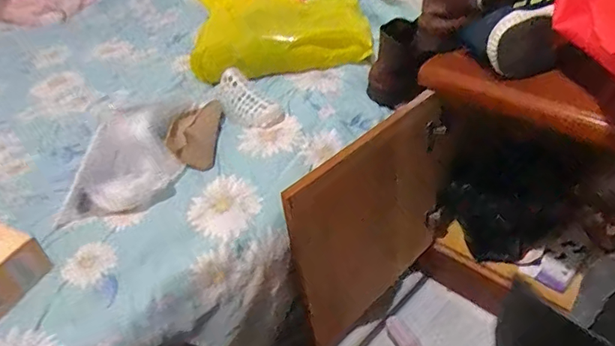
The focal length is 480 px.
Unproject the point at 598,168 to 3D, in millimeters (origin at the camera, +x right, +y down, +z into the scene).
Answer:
(533, -8, 856)

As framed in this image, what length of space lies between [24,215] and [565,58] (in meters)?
0.822

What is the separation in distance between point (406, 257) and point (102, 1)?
1259mm

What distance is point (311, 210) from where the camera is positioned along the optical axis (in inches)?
28.21

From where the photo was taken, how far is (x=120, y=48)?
1.142 metres

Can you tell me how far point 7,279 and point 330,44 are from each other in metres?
0.610

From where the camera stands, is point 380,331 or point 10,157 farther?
point 380,331

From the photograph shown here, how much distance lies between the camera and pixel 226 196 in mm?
718

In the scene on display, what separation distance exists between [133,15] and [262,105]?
0.598 m

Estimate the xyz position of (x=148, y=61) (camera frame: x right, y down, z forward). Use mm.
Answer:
(-364, -255, 1135)

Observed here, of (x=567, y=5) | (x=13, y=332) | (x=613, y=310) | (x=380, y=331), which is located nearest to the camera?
(x=613, y=310)

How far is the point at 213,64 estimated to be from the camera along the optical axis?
3.097 feet

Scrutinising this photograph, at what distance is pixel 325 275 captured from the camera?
31.21 inches

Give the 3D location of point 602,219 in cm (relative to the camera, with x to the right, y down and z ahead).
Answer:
(56.5, 8.9, 89.6)

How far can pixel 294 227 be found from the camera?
0.710 metres

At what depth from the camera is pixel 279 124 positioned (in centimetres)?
80.0

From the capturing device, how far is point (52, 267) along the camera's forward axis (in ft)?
2.110

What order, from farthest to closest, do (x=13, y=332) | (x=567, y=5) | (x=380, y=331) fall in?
(x=380, y=331) → (x=567, y=5) → (x=13, y=332)

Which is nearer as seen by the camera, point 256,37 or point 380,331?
point 256,37

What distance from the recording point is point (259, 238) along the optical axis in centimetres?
69.0

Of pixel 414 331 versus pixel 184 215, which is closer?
pixel 184 215

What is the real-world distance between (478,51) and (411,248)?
382mm

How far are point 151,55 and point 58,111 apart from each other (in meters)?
0.250
